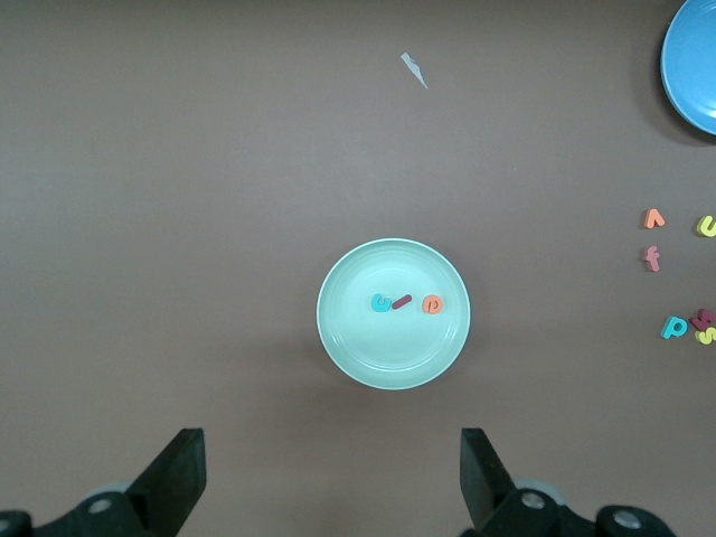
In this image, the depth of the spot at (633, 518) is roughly 9.3cm.
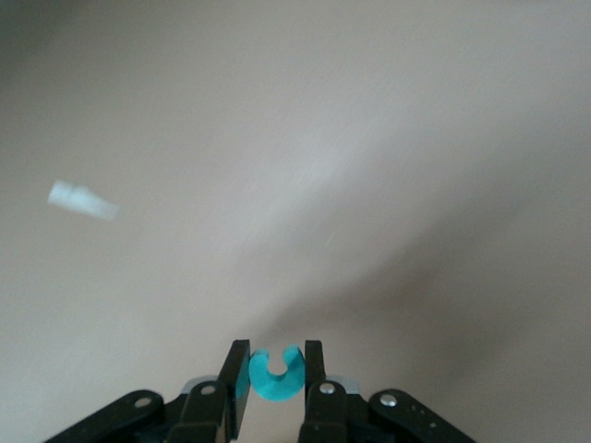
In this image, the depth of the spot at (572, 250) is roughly 21.8cm.
